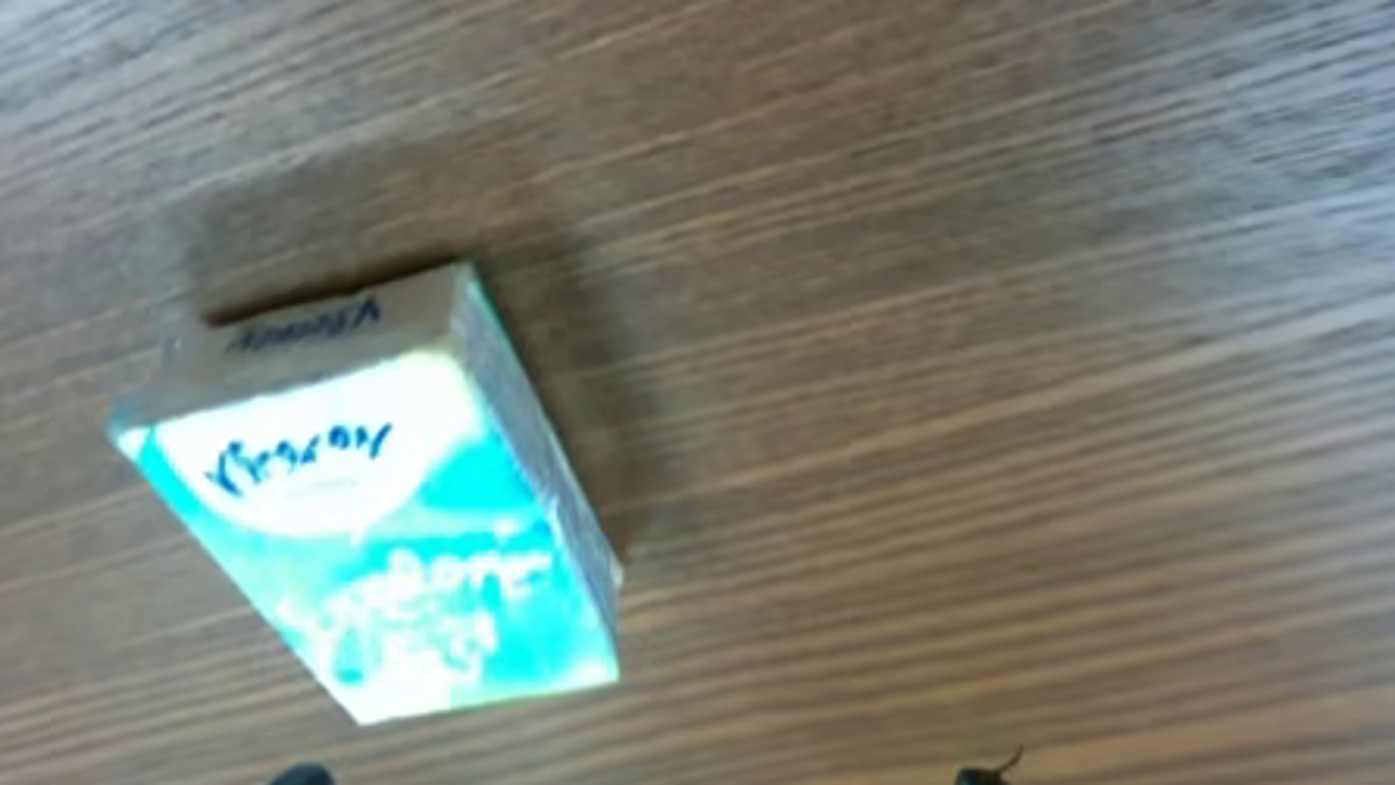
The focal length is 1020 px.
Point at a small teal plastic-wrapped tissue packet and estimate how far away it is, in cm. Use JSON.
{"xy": [342, 442], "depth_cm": 13.7}
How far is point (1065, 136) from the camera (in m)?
0.133
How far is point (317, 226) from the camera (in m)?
0.146
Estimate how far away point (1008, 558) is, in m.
0.187
